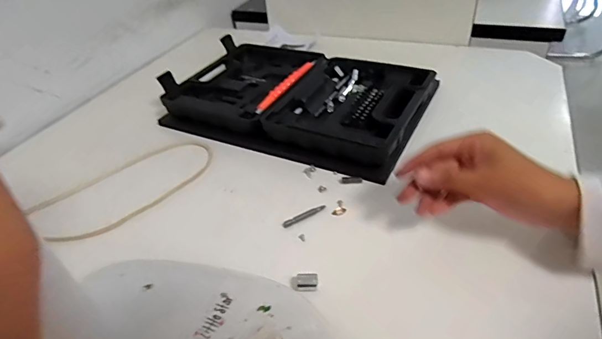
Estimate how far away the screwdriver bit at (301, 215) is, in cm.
40.5
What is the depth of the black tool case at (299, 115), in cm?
56.2
